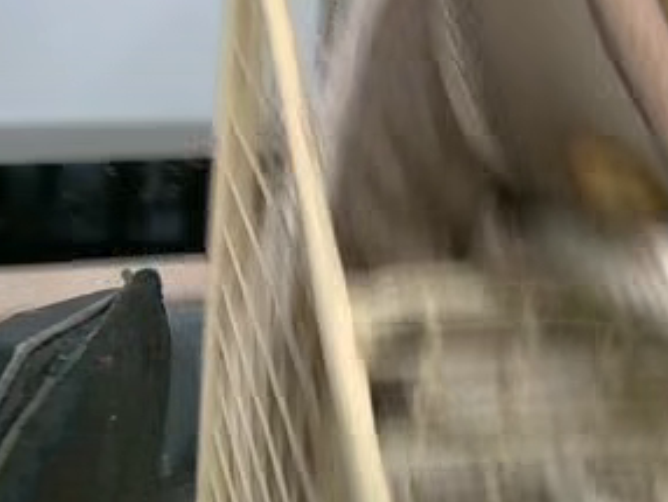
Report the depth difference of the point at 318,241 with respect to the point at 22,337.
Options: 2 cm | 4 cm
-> 4 cm
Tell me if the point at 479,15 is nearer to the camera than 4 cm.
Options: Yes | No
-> No
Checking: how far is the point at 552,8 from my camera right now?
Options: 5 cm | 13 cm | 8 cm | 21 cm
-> 8 cm
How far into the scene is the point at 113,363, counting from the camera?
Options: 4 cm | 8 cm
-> 8 cm
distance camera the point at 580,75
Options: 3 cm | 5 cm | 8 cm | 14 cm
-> 8 cm
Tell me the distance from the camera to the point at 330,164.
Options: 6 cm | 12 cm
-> 12 cm
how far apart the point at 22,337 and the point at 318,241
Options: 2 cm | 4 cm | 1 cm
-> 4 cm
